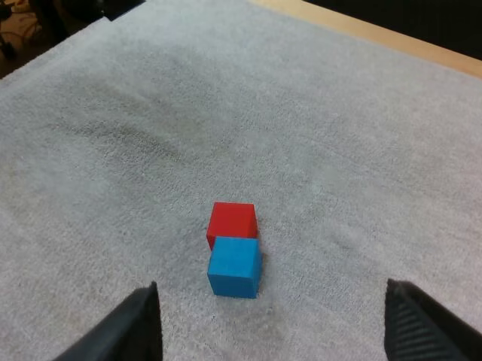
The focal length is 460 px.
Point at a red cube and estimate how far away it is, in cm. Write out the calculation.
Location: (233, 219)
Edge pixels: (208, 226), (257, 226)
Span in the image = 257 − 208 = 49 px
Physical span ≈ 4.7 cm
Distance = focal length × physical span ÷ span in the image = 460 × 4.7 ÷ 49 = 44.1 cm
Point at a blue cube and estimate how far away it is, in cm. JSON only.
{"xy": [235, 262], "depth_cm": 38.7}
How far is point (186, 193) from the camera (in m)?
0.501
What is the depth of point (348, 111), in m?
0.553
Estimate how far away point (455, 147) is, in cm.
50.2
